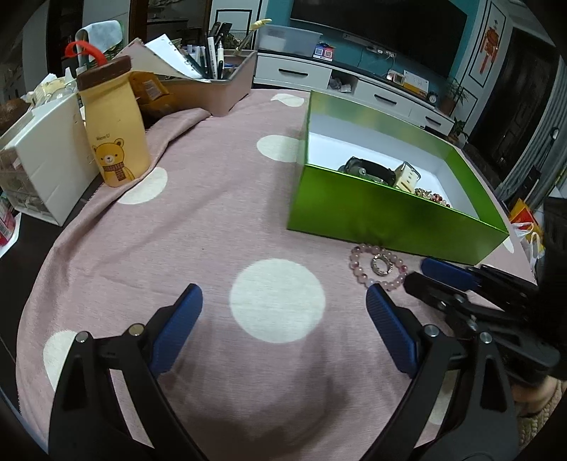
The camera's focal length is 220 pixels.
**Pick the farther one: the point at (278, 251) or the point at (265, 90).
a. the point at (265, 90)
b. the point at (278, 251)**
a

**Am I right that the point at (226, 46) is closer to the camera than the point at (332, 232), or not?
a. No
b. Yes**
a

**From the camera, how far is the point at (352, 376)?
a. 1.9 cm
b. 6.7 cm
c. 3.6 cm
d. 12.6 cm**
d

